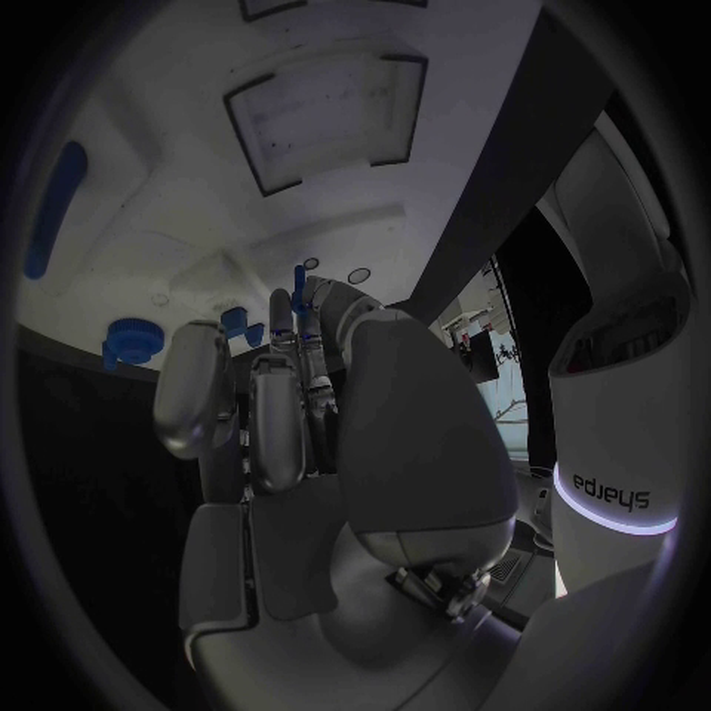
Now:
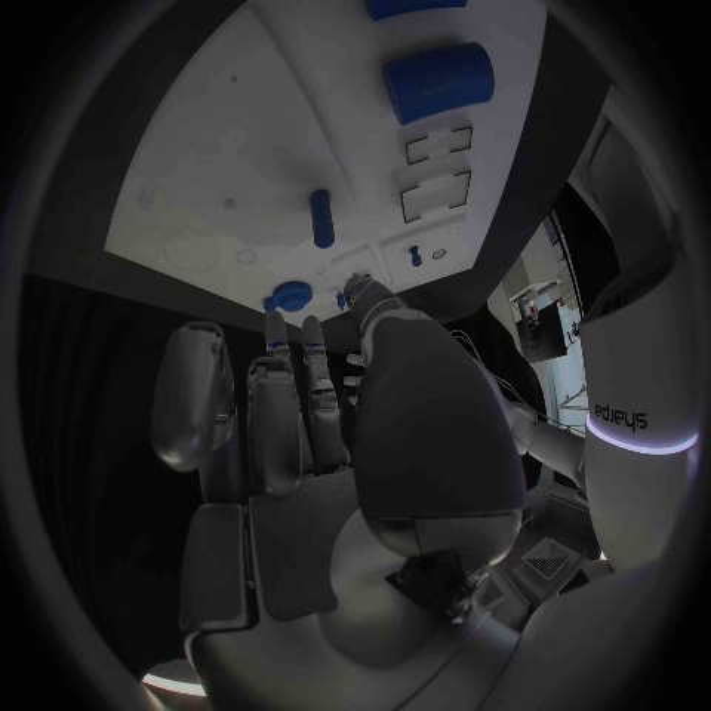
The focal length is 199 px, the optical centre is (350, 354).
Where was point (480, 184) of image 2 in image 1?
[441, 144]
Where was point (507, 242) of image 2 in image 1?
[459, 264]
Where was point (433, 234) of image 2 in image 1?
[347, 237]
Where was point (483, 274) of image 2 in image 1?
[422, 306]
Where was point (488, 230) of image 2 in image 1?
[438, 242]
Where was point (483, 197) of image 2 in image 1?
[442, 177]
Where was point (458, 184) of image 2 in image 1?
[398, 101]
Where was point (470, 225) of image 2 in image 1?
[413, 229]
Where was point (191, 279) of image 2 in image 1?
out of view
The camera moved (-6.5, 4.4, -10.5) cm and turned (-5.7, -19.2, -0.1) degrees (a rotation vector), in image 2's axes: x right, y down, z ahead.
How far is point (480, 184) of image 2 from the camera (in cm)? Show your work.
In image 1: (441, 144)
Lens distortion: too large to triangulate
Depth ≈ 15.5 cm
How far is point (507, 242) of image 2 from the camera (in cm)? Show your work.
In image 1: (459, 264)
Lens distortion: too large to triangulate
Depth ≈ 26.3 cm
